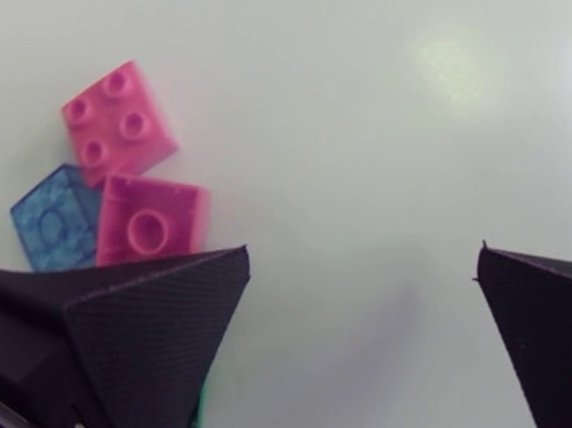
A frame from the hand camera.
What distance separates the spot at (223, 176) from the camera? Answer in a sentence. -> I'd estimate 12.8 cm.
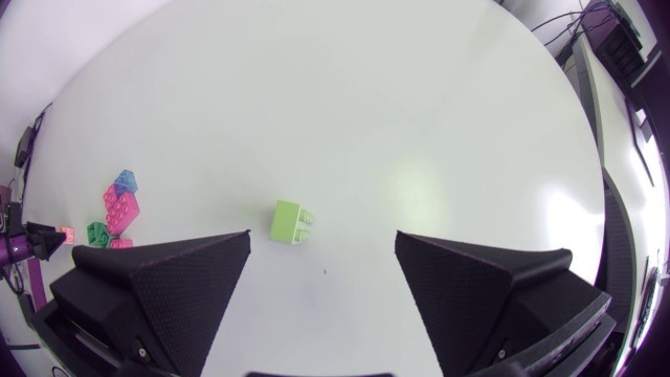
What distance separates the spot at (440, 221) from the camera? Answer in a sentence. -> I'd estimate 22.7 cm.
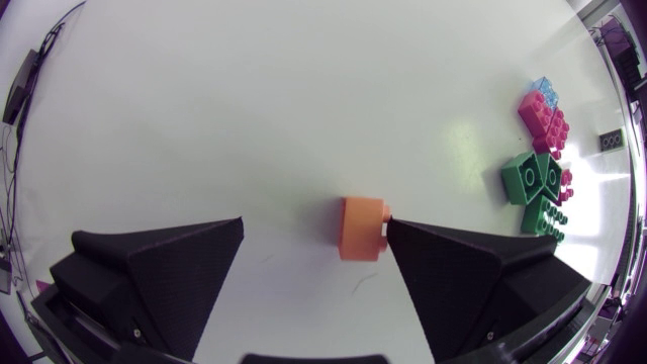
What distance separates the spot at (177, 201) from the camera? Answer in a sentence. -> I'd estimate 13.9 cm.
